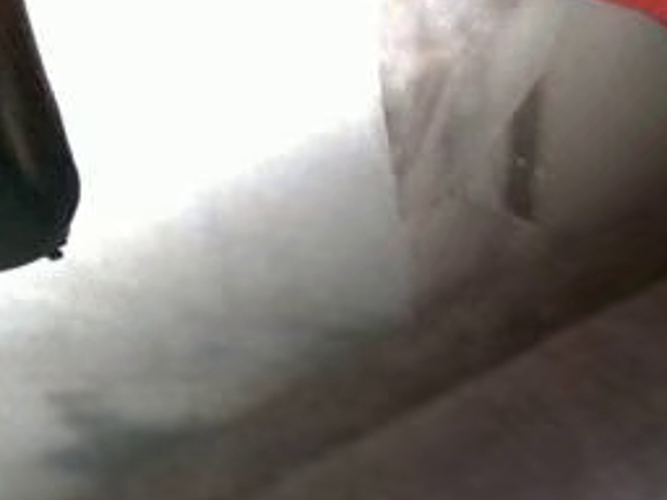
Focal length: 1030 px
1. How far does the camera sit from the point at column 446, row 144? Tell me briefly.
The point at column 446, row 144 sits about 700 millimeters away.
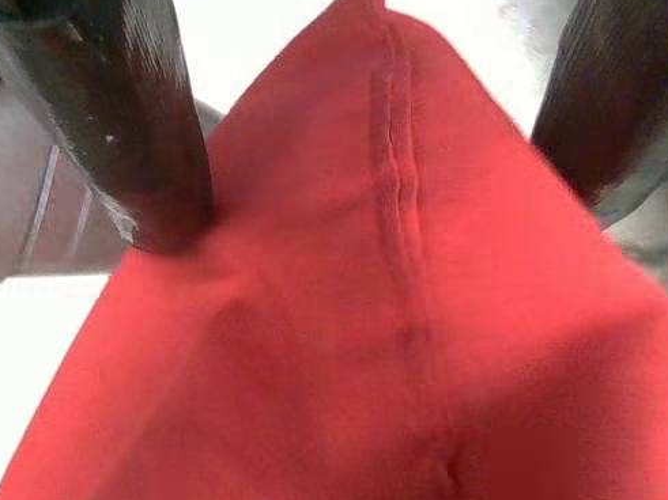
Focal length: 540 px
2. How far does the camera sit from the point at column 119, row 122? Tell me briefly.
The point at column 119, row 122 sits about 57 millimeters away.
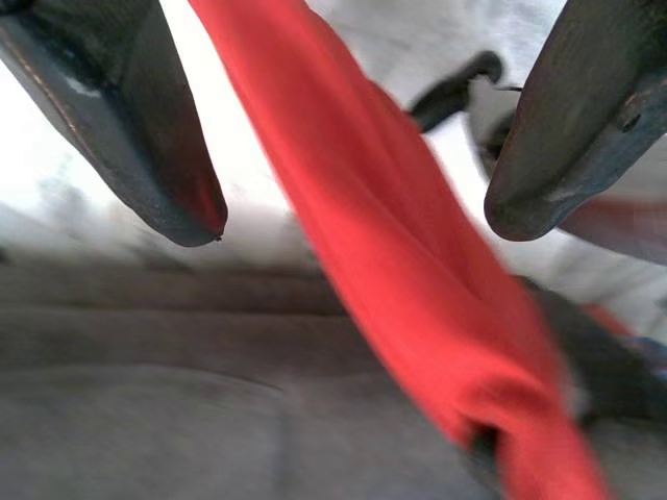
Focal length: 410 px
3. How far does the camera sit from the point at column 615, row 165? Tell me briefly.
The point at column 615, row 165 sits about 66 millimeters away.
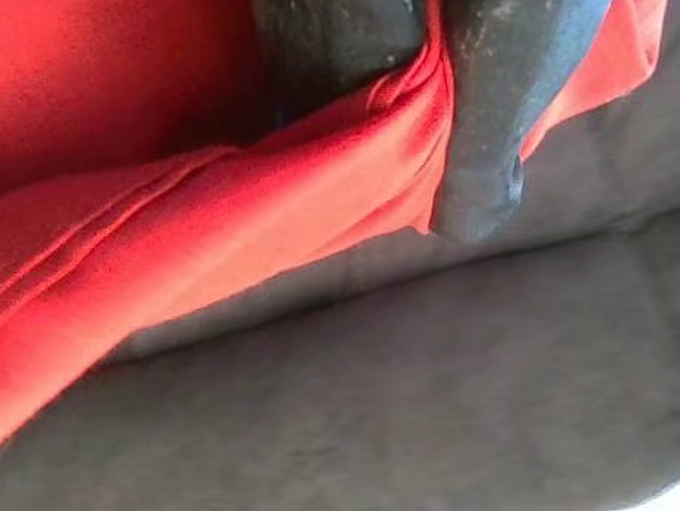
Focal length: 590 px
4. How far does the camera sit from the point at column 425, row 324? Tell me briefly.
The point at column 425, row 324 sits about 450 millimeters away.
